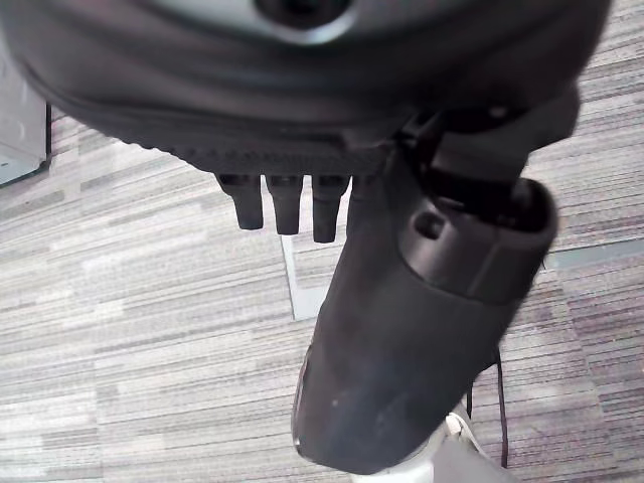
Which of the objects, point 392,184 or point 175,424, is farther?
point 175,424

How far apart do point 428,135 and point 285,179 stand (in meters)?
0.048

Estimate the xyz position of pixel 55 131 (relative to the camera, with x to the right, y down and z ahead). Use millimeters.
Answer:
(-694, -315, 780)

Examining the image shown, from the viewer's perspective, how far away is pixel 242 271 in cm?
62.4

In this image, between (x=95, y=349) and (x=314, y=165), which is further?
(x=95, y=349)

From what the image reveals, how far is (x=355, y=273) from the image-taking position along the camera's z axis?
0.095m

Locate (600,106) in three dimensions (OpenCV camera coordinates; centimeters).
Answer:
(49.9, -26.3, 53.7)

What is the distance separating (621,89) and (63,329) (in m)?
1.242

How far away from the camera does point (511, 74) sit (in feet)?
0.161

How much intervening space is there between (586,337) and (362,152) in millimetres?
632

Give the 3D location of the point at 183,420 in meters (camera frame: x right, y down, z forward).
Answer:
(-0.279, 0.336, 0.606)

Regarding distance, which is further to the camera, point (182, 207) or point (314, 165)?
point (182, 207)

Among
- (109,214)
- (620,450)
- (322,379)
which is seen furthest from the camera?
(109,214)

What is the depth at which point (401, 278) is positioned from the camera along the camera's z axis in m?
0.077

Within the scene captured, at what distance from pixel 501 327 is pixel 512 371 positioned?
0.537 meters

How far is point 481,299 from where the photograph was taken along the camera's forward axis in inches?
3.20

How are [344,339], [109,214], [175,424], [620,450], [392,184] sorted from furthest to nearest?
1. [109,214]
2. [175,424]
3. [620,450]
4. [344,339]
5. [392,184]

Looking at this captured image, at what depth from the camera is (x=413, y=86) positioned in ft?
0.162

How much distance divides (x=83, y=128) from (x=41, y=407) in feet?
2.214

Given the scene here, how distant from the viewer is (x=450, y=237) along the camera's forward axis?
0.220ft

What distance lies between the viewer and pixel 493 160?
0.207ft

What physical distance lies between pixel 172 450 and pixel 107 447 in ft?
0.521

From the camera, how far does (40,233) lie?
0.748 meters
